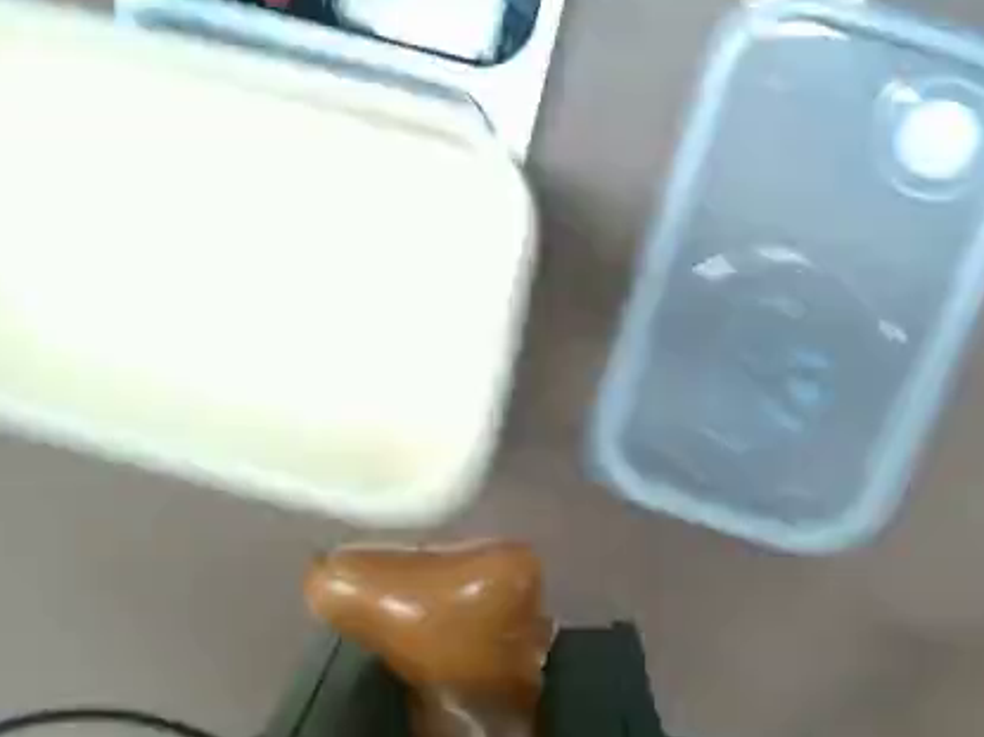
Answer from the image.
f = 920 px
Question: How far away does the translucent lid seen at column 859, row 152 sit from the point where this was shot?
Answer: 12.3 in, roughly.

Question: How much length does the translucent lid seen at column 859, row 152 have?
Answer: Somewhere around 7.6 in.

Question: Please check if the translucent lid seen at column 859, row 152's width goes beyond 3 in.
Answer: yep

